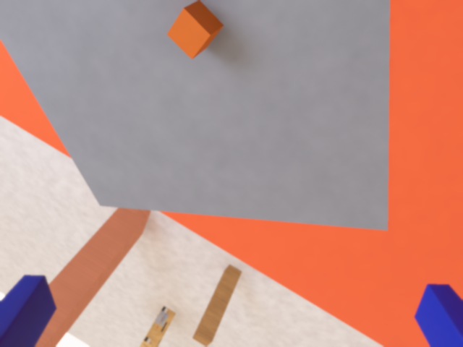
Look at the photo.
From the camera, how far is the cube? Answer: approximately 30.8 centimetres
In this picture, the cube is left of the gripper or right? Answer: left
Determine how far the end effector tips are from the spot at (143, 71). Answer: approximately 35.1 centimetres
Distance the end effector must still advance to draw even with the spot at (251, 144)? Answer: approximately 30.0 centimetres
Say whether the arm needs to shift left or right to align with the spot at (429, 127). Answer: right
From the jaws, how far left or right is the spot at (251, 144)? Answer: right by 1.6 centimetres
